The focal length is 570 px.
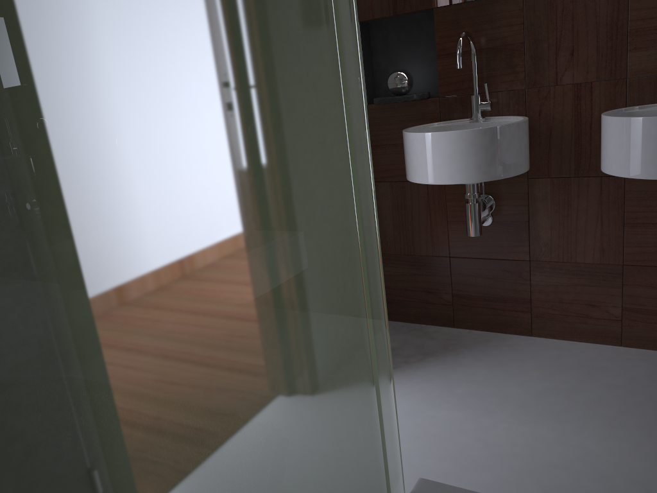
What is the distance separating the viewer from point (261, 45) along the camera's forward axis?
1.73 feet

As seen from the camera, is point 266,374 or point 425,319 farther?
point 425,319

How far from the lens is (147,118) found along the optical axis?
415mm

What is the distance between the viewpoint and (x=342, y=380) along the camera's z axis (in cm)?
68

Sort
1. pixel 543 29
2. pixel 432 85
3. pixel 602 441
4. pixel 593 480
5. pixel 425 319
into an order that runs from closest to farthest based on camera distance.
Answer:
pixel 593 480 < pixel 602 441 < pixel 543 29 < pixel 432 85 < pixel 425 319

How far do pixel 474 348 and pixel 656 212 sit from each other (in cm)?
80

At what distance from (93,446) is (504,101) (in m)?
1.95

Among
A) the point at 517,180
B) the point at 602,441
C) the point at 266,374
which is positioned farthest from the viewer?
the point at 517,180

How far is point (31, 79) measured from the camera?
1.11 feet

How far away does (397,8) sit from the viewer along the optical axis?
2138 millimetres

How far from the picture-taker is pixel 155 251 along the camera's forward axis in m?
0.43

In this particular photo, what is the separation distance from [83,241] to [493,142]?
156 cm

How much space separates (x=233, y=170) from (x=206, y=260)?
0.28 feet

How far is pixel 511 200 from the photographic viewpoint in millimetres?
2132

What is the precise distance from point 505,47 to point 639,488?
142 centimetres

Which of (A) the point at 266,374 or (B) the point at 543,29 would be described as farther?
(B) the point at 543,29

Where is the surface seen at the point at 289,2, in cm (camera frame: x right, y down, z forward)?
(-4, -24, 56)

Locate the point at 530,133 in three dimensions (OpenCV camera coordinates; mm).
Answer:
(723, -402, 2031)

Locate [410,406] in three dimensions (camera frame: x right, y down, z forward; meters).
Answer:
(0.27, 0.53, 1.89)

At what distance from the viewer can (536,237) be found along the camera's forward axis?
2129mm

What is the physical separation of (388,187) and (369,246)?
5.49 feet

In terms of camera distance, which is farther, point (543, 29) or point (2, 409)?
point (543, 29)

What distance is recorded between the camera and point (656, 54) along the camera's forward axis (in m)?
1.78
